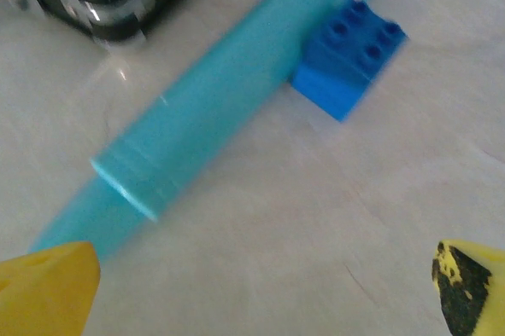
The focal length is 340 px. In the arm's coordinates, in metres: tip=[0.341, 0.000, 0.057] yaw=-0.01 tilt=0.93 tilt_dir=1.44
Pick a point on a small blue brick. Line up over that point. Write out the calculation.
Small blue brick: pixel (350, 67)
Spot straight below the gripper: (247, 270)
Offset right in the image ≈ 0.036 m
Offset up in the image ≈ 0.073 m
Image right, in the arm's axes = (cos(yaw), sin(yaw)) = (cos(-0.01), sin(-0.01)) = (1.000, -0.010)
Image up, in the arm's axes = (-sin(yaw), cos(yaw)) = (0.010, 1.000)
Move = offset right × image right + offset up × image up = 0.036 × (1.000, -0.010) + 0.073 × (0.010, 1.000) = (0.037, 0.073) m
New position = tip + move = (0.341, 0.000) + (0.037, 0.073) = (0.378, 0.073) m
Distance to move = √(0.037² + 0.073²) = 0.082 m
Already lined up (within 0.02 m)? 0.082 ≥ 0.02, so no
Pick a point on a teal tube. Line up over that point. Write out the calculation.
Teal tube: pixel (221, 114)
Spot straight below the gripper: (247, 270)
Offset right in the image ≈ -0.014 m
Offset up in the image ≈ 0.054 m
Image right, in the arm's axes = (cos(yaw), sin(yaw)) = (cos(-0.01), sin(-0.01)) = (1.000, -0.010)
Image up, in the arm's axes = (-sin(yaw), cos(yaw)) = (0.010, 1.000)
Move = offset right × image right + offset up × image up = -0.014 × (1.000, -0.010) + 0.054 × (0.010, 1.000) = (-0.013, 0.054) m
New position = tip + move = (0.341, 0.000) + (-0.013, 0.054) = (0.328, 0.054) m
Distance to move = √((-0.013)² + 0.054²) = 0.056 m
Already lined up (within 0.02 m)? 0.056 ≥ 0.02, so no
